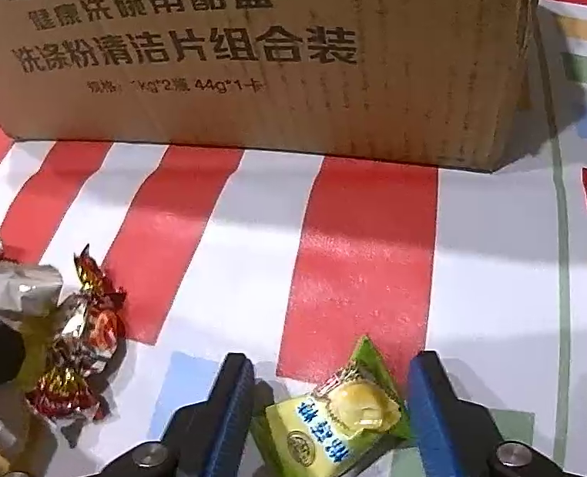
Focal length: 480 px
Input: Is the green candy located at (336,423) farther from the camera than the point at (119,409)?
Output: no
Input: Looking at this photo, what's the depth of the point at (491,342)? (in centimeters) Tell me briefly.
Output: The point at (491,342) sits 12cm from the camera.
Input: Which one is more distant from the lens: the point at (54,22) or the point at (512,18)? Answer in a sentence.
Output: Depth comparison of the point at (54,22) and the point at (512,18): the farther is the point at (54,22).
Input: Range to the point at (38,334)? (in centimeters) Answer in a sentence.
Output: The estimated depth of the point at (38,334) from the camera is 13cm.
Input: What's the camera's distance to the point at (548,31)? (in centimeters) Answer in a sentence.
Output: The camera sees the point at (548,31) at a depth of 19cm.
